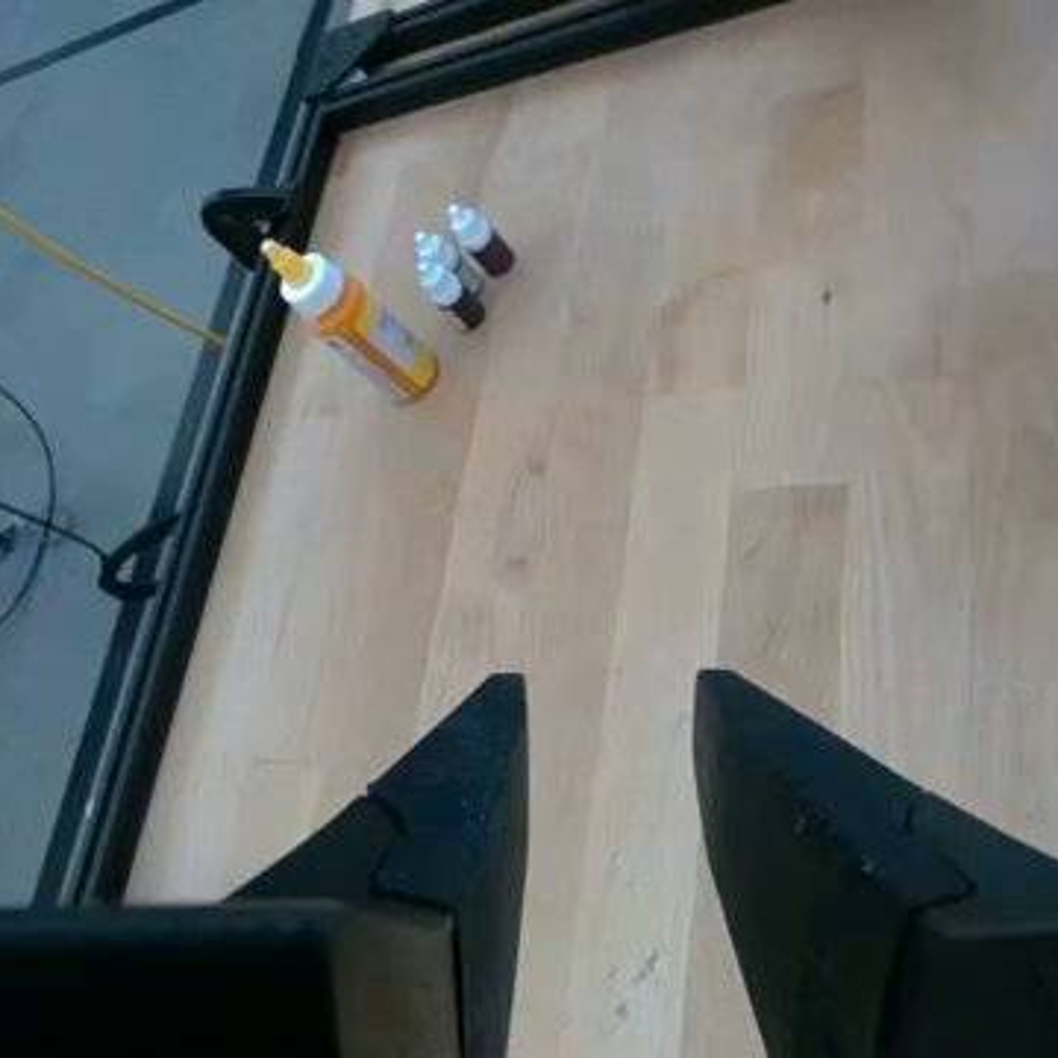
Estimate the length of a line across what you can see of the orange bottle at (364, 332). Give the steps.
True size ≈ 11.4 cm
Opposite edges: (264, 240), (428, 392)
Size in pixels = √((428 − 264)² + (392 − 240)²) = 224 px
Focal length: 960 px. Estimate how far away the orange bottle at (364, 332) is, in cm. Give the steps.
Depth = focal length × true size / size in pixels = 960 × 11.4 / 224 = 48.9 cm
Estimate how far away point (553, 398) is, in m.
0.473
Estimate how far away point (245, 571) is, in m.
0.530
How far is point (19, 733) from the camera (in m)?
1.866
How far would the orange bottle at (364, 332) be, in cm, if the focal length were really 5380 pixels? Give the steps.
Depth = focal length × true size / size in pixels = 5380 × 11.4 / 224 = 273.8 cm
